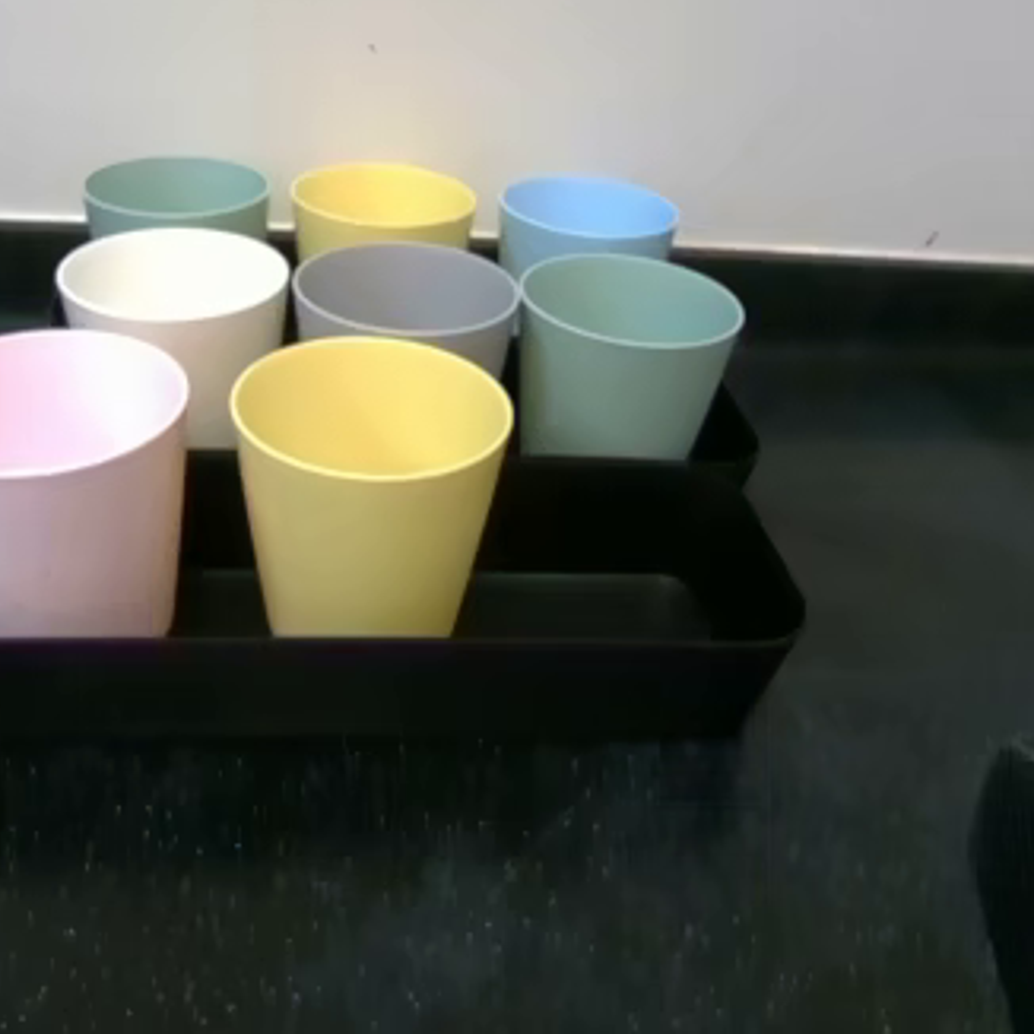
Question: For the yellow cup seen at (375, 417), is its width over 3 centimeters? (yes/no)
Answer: yes

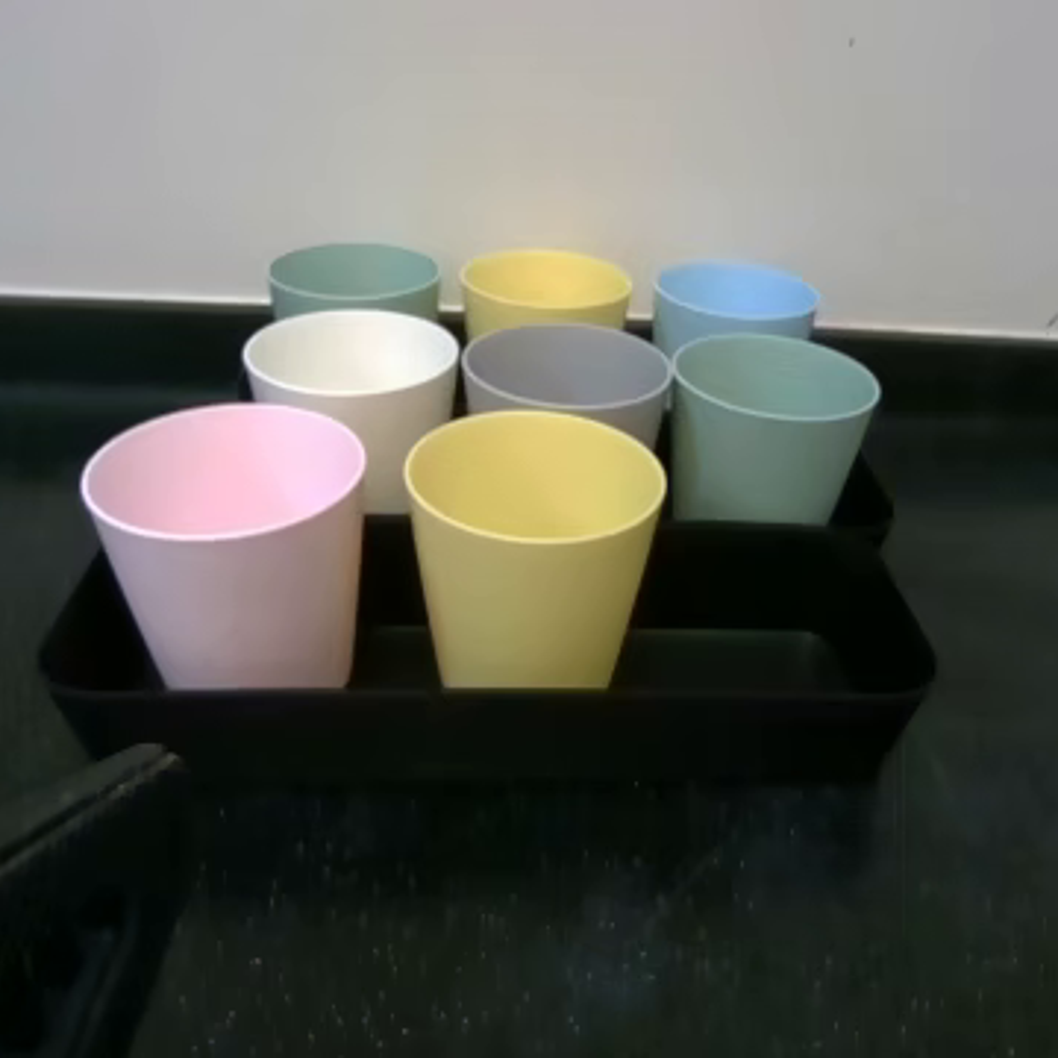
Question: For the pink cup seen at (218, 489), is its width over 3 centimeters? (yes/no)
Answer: yes

